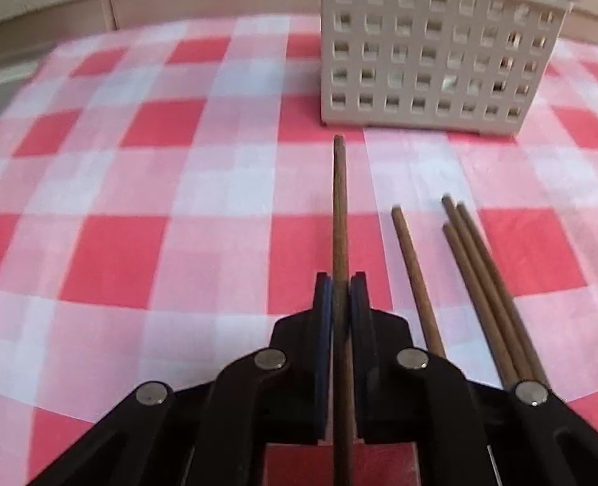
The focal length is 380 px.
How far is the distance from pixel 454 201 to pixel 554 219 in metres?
0.065

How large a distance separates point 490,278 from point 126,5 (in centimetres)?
45.2

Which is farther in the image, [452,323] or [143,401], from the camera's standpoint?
[452,323]

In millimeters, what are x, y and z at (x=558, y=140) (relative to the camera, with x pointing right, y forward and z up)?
(194, 233, 72)

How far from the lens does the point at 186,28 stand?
354 mm

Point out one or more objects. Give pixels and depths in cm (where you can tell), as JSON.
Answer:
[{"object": "white perforated basket", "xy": [424, 43], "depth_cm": 18.3}, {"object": "brown chopstick", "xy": [339, 205]}]

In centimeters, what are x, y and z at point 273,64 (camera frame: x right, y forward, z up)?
(-2.4, 29.6, 14.7)

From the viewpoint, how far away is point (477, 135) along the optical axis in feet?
0.771

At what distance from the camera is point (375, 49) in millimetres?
195

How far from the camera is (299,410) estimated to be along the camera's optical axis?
73mm

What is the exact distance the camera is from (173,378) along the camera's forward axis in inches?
5.94

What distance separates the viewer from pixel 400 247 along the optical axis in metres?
0.185

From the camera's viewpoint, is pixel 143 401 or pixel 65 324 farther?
pixel 65 324

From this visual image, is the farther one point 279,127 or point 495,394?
point 279,127

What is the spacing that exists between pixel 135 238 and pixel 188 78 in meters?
0.163

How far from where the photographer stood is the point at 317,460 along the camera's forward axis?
131 millimetres

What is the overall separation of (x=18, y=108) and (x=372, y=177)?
340mm

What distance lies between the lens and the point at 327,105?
8.92 inches
